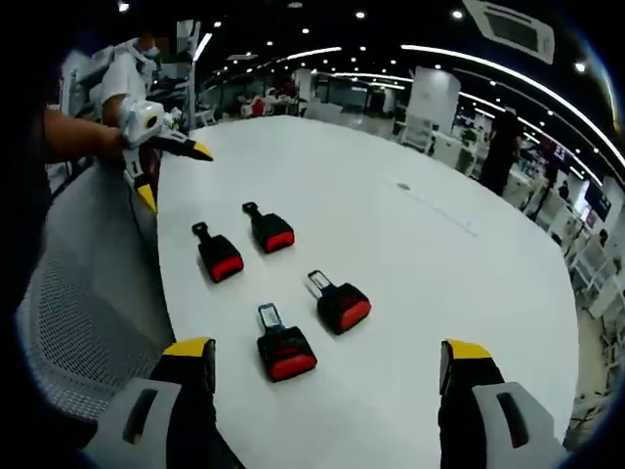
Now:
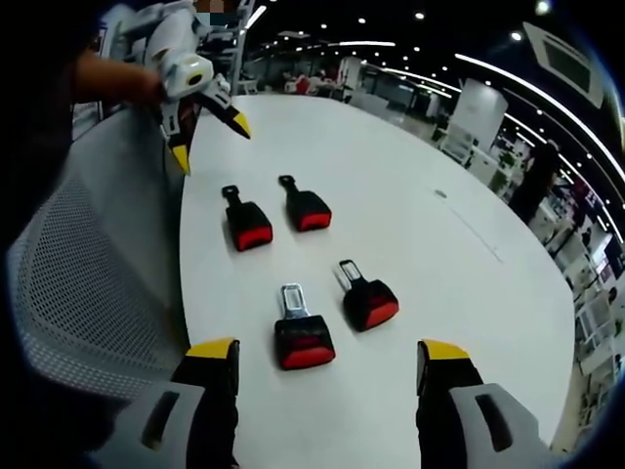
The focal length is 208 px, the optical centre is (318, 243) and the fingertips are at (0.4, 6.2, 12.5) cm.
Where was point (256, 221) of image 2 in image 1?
[226, 252]
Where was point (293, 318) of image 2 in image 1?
[272, 333]
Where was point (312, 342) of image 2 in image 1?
[292, 352]
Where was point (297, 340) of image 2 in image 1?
[279, 352]
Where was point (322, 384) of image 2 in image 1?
[310, 390]
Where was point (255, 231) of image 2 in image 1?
[227, 261]
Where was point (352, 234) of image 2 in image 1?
[317, 245]
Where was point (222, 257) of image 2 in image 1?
[201, 290]
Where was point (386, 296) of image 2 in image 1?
[356, 297]
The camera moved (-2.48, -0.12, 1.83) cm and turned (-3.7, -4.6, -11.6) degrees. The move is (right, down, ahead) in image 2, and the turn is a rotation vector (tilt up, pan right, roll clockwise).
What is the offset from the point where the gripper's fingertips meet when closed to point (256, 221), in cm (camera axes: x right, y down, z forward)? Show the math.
In image 1: (226, 252)
Lens distortion: too large to triangulate
Depth ≈ 25.6 cm
Right of the camera ≈ -7.9 cm
Down from the camera ≈ -2.8 cm
Offset = (right, down, depth) - fingertips = (-7.9, -2.8, 25.6) - (0.4, 6.2, 12.5) = (-8.3, -9.0, 13.1) cm
Between the fingers? no
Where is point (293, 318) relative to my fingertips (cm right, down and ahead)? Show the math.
In image 1: (272, 333)
Lens distortion: too large to triangulate
Depth ≈ 19.8 cm
Right of the camera ≈ -2.5 cm
Down from the camera ≈ 7.5 cm
Offset = (right, down, depth) - fingertips = (-2.5, 7.5, 19.8) - (0.4, 6.2, 12.5) = (-2.9, 1.3, 7.3) cm
Between the fingers? no
